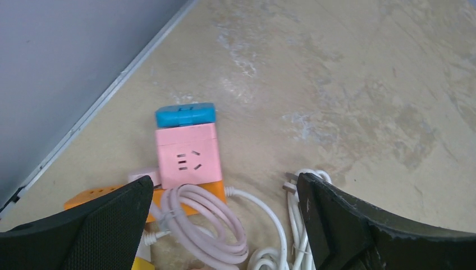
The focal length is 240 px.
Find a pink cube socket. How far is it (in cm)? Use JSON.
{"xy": [187, 143], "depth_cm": 23.1}
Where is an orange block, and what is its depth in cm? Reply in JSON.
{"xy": [215, 187], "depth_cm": 24.2}
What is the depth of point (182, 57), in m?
0.312
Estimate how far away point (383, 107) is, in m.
0.346
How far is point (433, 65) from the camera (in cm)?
36.6
